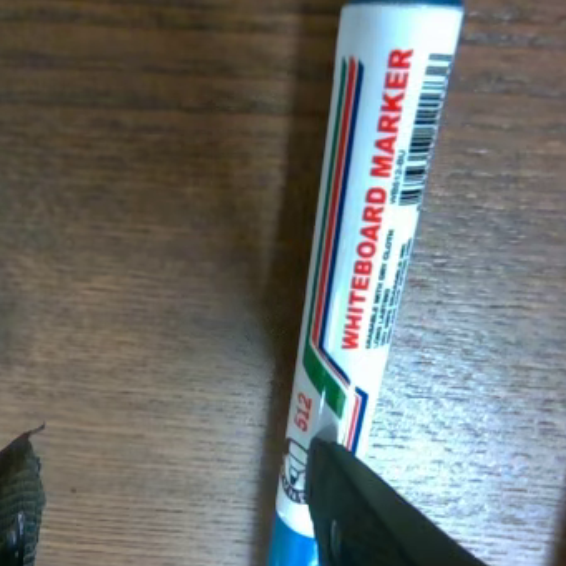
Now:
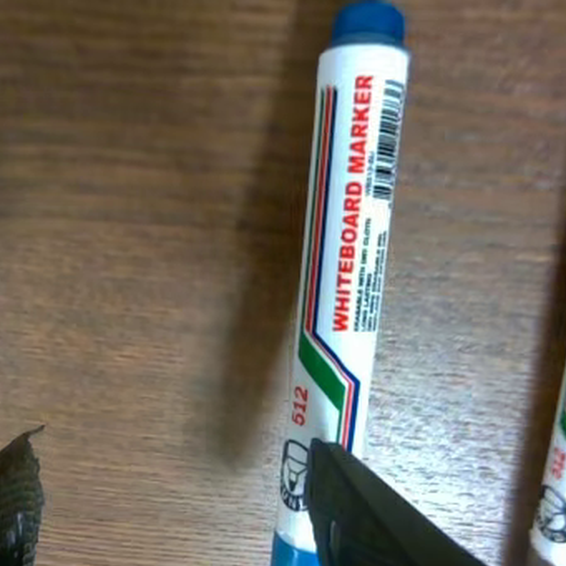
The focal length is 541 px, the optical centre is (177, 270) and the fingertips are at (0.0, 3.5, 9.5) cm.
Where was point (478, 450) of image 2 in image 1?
[541, 402]
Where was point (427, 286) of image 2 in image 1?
[491, 190]
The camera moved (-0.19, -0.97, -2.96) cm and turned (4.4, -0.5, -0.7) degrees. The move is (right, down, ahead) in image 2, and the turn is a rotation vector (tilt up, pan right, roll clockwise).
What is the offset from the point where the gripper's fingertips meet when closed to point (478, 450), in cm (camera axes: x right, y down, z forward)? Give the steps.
Match in image 1: (541, 402)
Lens distortion: small
With the camera's turn undone = (541, 402) rotated by (-4.4, 0.5, 0.7) degrees = (554, 453)
Parallax in x = 554 − 478 = 76 px
Pixels from centre = 554 − 177 = 377 px
Depth = (focal length × move right − pixels from centre × move ahead) / parallax = (541 × (-0.19) − 377 × (-2.96)) / 76 = (-102.79 − (-1115.92)) / 76 = 1013.13 / 76 = 13.3 cm
Right of the camera = (x − centre x) × depth / focal length = (478 − 177) × 13.3 / 541 = 7.4 cm
Down from the camera = (y − centre y) × depth / focal length = (450 − 270) × 13.3 / 541 = 4.4 cm
Offset = (right, down, depth) − fingertips = (7.4, 4.4, 13.3) − (0.0, 3.5, 9.5) = (7.4, 0.9, 3.8) cm
If I closed now, would that point be between the fingertips? no
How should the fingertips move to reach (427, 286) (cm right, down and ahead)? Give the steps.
Match in image 1: (491, 190)
Lens distortion: small
With the camera's turn undone = (491, 190) rotated by (-4.4, 0.5, 0.7) degrees = (495, 236)
Parallax in x = 495 − 427 = 68 px
Pixels from centre = 495 − 177 = 318 px
Depth = (focal length × move right − pixels from centre × move ahead) / parallax = (541 × (-0.19) − 318 × (-2.96)) / 68 = (-102.79 − (-941.28)) / 68 = 838.49 / 68 = 12.3 cm
Right of the camera = (x − centre x) × depth / focal length = (427 − 177) × 12.3 / 541 = 5.7 cm
Down from the camera = (y − centre y) × depth / focal length = (286 − 270) × 12.3 / 541 = 0.4 cm
Offset = (right, down, depth) − fingertips = (5.7, 0.4, 12.3) − (0.0, 3.5, 9.5) = (5.7, -3.1, 2.8) cm
If I closed now, would that point be between the fingertips? no
